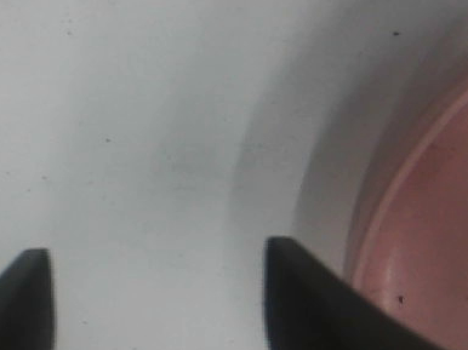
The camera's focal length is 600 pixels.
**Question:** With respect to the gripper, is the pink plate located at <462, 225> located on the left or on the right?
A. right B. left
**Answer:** A.

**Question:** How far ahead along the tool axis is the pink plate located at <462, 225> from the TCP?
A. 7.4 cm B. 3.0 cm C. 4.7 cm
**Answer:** A.

